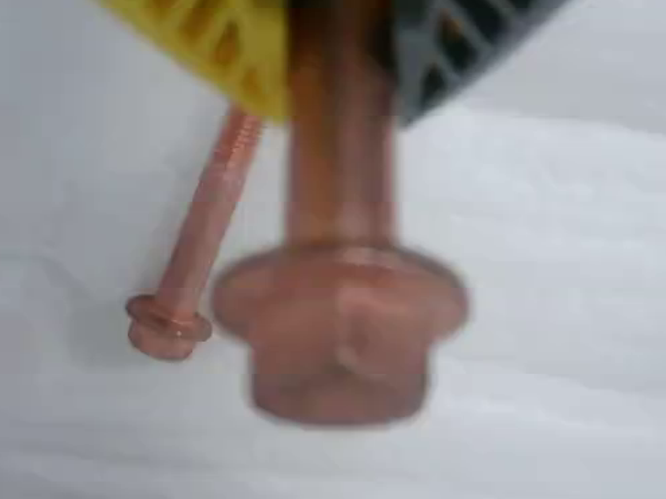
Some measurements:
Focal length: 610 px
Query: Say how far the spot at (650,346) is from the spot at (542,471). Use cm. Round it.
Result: 7
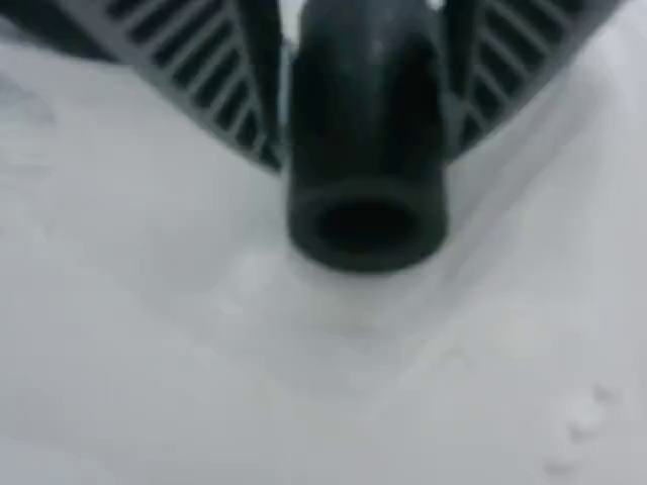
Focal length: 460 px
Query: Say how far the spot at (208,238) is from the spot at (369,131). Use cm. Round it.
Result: 7
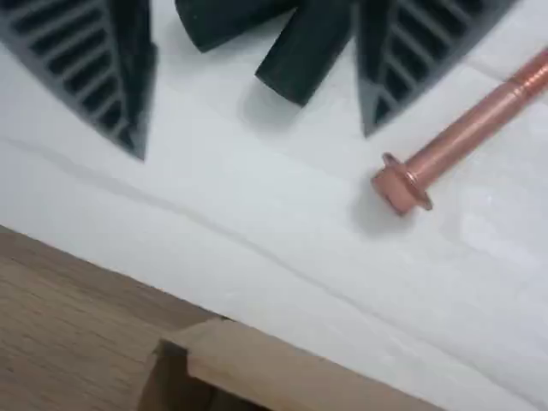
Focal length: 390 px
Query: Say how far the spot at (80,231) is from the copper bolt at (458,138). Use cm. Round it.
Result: 24
